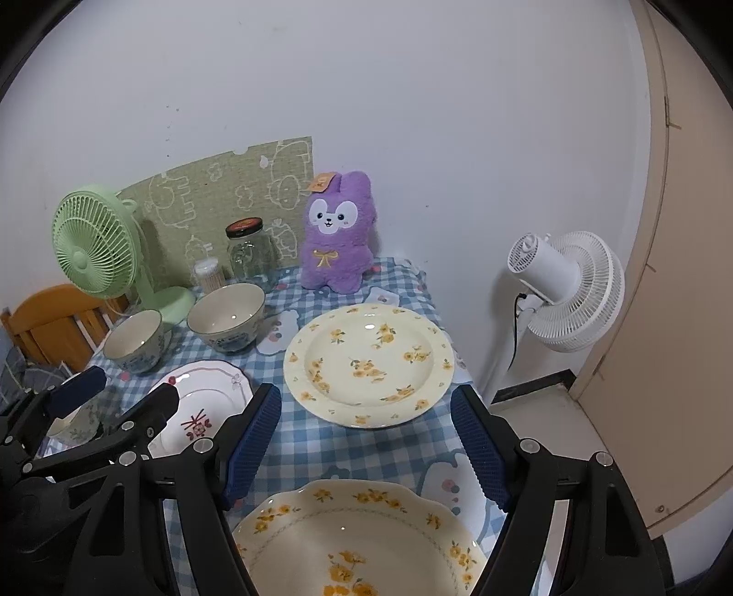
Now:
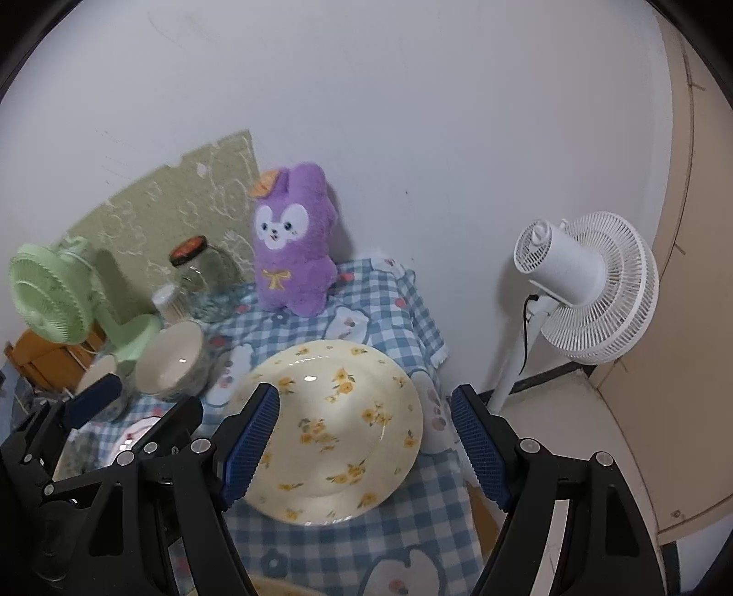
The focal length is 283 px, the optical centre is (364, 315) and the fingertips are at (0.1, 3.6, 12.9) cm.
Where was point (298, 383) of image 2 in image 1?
[347, 334]
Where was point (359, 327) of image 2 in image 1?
[392, 300]
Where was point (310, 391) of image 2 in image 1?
[358, 340]
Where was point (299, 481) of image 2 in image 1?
[358, 402]
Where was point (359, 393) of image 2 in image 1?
[399, 341]
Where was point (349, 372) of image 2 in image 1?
[390, 326]
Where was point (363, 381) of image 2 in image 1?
[402, 332]
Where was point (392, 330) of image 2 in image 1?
[419, 303]
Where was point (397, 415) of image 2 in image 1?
[434, 351]
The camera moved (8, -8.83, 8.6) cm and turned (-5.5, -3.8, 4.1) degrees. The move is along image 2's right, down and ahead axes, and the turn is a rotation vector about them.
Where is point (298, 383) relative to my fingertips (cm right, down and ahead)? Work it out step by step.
Same point in image 1: (347, 334)
Lens distortion: small
With the camera's turn undone = (347, 334) rotated by (5.5, 3.8, -4.1) degrees = (366, 307)
Parallax in y = 307 - 383 = -76 px
Pixels from centre = 307 - 315 = -8 px
Depth = (focal length * move down - pixels from centre * move ahead) / parallax = (283 * (-8.83) - (-8) * 8.6) / (-76) = (-2498.89 - (-68.8)) / (-76) = -2430.09 / (-76) = 32.0 cm
Right of the camera ~ -7.8 cm
Down from the camera ~ 8.1 cm
From the fingertips = (right, down, depth) - fingertips = (-7.8, 8.1, 32.0) - (0.1, 3.6, 12.9) = (-7.9, 4.5, 19.1) cm
Between the fingers? no
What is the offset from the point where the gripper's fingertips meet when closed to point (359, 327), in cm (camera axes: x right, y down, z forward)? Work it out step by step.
Same point in image 1: (392, 300)
Lens distortion: small
With the camera's turn undone = (392, 300) rotated by (5.5, 3.8, -4.1) degrees = (409, 270)
Parallax in y = 270 - 327 = -57 px
Pixels from centre = 270 - 315 = -45 px
Depth = (focal length * move down - pixels from centre * move ahead) / parallax = (283 * (-8.83) - (-45) * 8.6) / (-57) = (-2498.89 - (-387)) / (-57) = -2111.89 / (-57) = 37.1 cm
Right of the camera = (x - centre x) * depth / focal length = (359 - 364) * 37.1 / 283 = -0.7 cm
Down from the camera = (y - centre y) * depth / focal length = (327 - 315) * 37.1 / 283 = 1.6 cm
From the fingertips = (right, down, depth) - fingertips = (-0.7, 1.6, 37.1) - (0.1, 3.6, 12.9) = (-0.8, -2.0, 24.2) cm
Between the fingers? no
